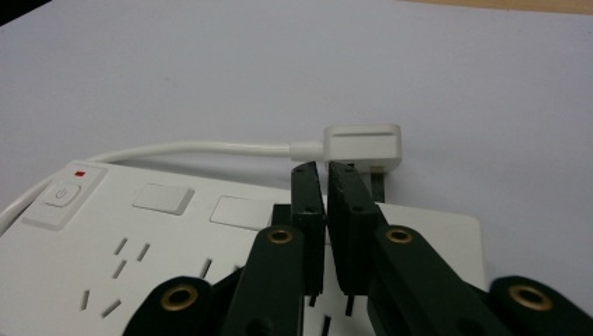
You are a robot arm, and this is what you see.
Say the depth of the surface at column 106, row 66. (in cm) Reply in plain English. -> The distance between the lens and the surface at column 106, row 66 is 29.9 centimeters.
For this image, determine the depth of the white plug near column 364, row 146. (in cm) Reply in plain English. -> The depth of the white plug near column 364, row 146 is 13.6 centimeters.
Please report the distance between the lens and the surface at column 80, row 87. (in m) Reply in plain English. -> Relative to the camera, the surface at column 80, row 87 sits at a depth of 0.281 meters.
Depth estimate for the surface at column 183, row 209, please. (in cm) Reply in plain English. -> The estimated depth of the surface at column 183, row 209 from the camera is 13.9 centimeters.
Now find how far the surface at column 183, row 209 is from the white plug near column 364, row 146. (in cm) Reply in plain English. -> The white plug near column 364, row 146 and the surface at column 183, row 209 are 8.6 centimeters apart.
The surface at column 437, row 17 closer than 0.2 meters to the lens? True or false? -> False.
